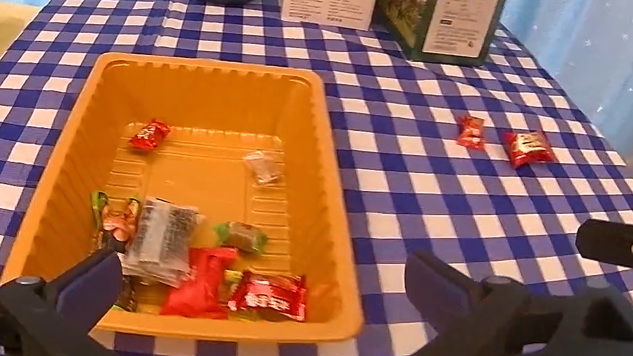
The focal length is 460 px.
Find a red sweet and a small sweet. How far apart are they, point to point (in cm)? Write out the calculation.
Red sweet: pixel (470, 126), depth ≈ 48.5 cm
Small sweet: pixel (154, 131), depth ≈ 41.4 cm
Gap across the image ≈ 33.3 cm
Depth gap = 48.5 - 41.4 = 7.1 cm
Straight-line distance = √(gap across the image² + depth gap²) = √(33.3² + 7.1²) = 34.0 cm
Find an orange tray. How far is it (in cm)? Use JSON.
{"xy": [226, 112], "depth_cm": 44.3}
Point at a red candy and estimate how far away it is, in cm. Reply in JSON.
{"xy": [525, 148], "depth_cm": 45.9}
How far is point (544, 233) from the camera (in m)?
0.40
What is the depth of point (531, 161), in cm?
47.4
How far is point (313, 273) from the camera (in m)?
0.30
